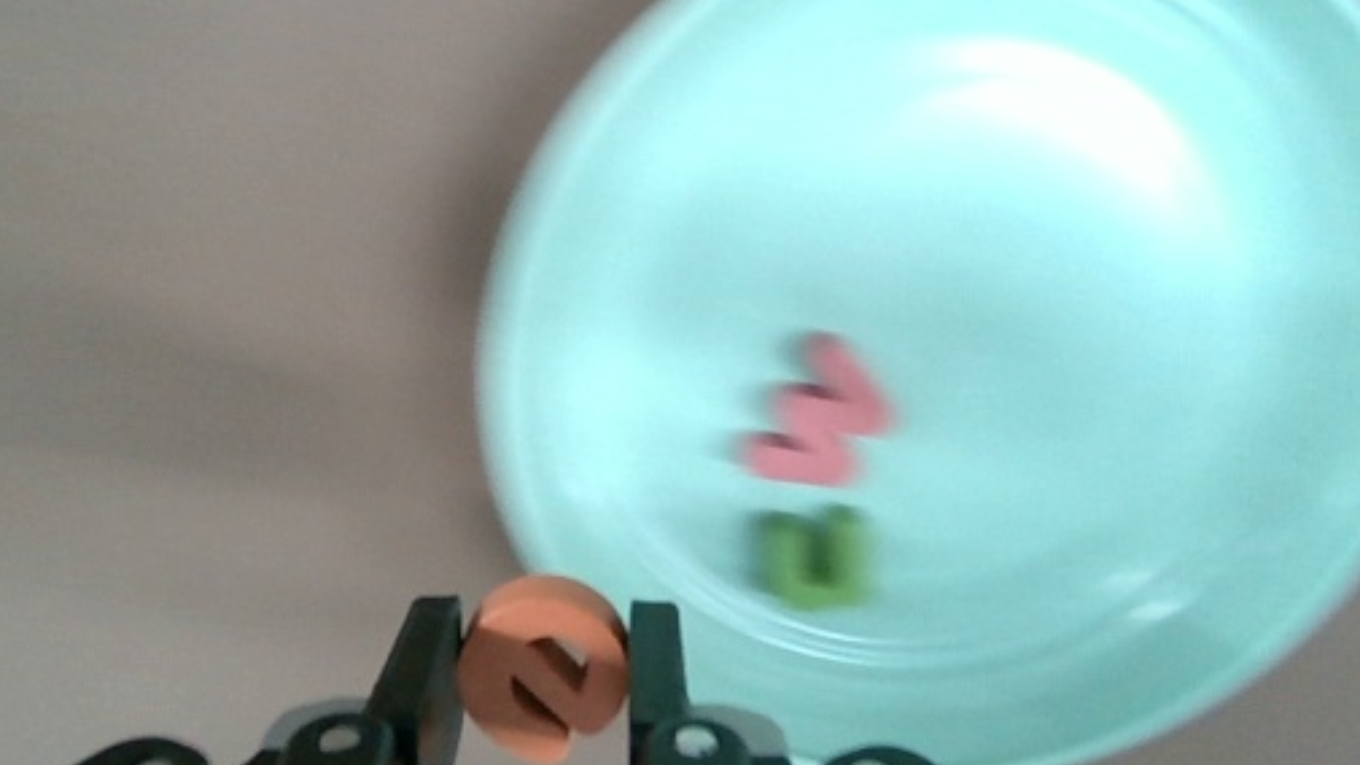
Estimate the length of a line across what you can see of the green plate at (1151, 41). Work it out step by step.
True size ≈ 20.1 cm
Opposite edges: (628, 30), (1347, 596)
Size in pixels = √((1347 − 628)² + (596 − 30)²) = 915 px
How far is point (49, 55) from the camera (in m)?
0.210
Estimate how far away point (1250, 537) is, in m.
0.239
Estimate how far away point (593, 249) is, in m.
0.213
